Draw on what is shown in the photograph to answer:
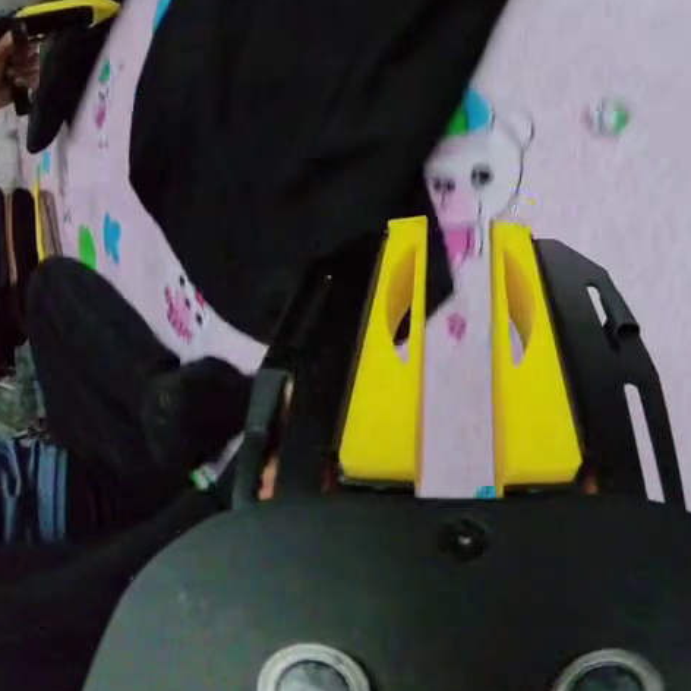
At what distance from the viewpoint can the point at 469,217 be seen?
0.612 ft

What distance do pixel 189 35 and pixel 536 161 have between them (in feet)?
1.151

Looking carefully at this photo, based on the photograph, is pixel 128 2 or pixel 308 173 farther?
pixel 128 2

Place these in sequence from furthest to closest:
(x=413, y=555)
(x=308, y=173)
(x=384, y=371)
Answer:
(x=308, y=173) → (x=384, y=371) → (x=413, y=555)

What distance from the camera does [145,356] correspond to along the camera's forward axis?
0.450 m

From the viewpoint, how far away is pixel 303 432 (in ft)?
0.244

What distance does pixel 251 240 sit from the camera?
0.997 ft

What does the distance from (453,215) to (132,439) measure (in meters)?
0.427

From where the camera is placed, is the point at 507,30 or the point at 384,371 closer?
the point at 384,371

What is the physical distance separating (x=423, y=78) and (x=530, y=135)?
0.067 metres

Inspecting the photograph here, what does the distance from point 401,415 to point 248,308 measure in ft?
0.899

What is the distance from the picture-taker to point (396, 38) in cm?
17.7

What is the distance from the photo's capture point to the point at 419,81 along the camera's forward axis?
17.8cm

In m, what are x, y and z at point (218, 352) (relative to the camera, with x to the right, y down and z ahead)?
(-0.116, 0.010, 0.381)

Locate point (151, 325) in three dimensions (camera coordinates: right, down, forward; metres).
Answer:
(-0.233, -0.011, 0.483)

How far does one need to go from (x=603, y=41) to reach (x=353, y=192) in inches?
6.24

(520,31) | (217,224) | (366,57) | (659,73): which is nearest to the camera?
(659,73)

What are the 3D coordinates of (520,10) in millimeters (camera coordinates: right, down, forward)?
(75, -153, 132)

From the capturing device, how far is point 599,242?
0.149 m

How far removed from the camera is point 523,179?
0.532 ft

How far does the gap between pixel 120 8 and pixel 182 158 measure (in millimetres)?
364

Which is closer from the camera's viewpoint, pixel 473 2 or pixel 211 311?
pixel 473 2

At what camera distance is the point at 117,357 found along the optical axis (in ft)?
1.475
